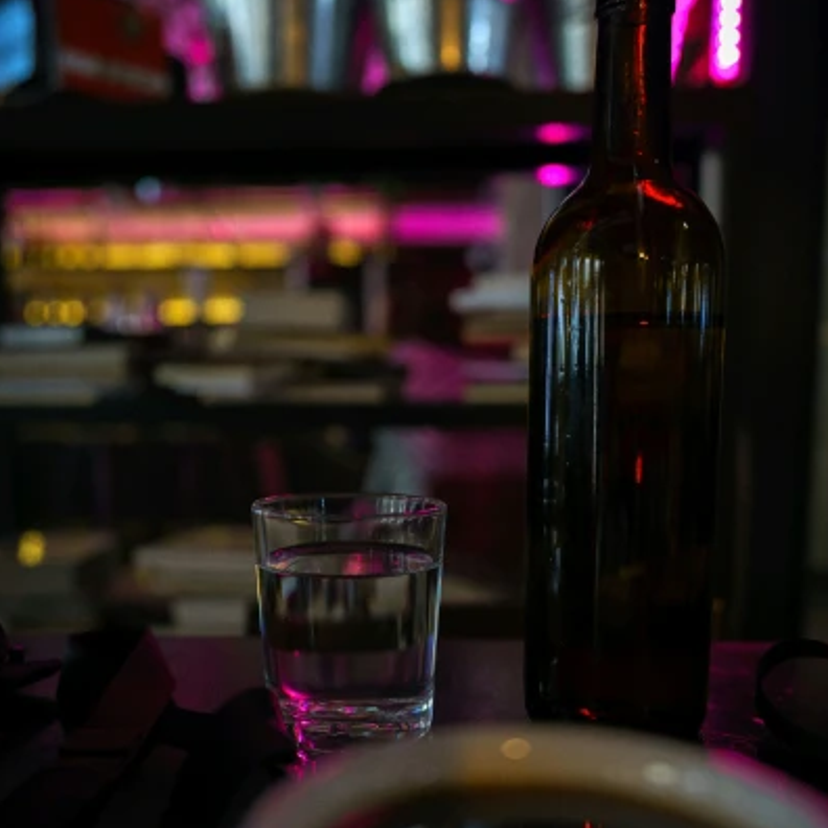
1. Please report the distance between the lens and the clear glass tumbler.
46.9 cm
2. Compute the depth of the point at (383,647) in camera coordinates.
47.4 cm
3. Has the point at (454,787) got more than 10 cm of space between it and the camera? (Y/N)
Y
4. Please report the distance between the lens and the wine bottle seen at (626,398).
47.3 cm
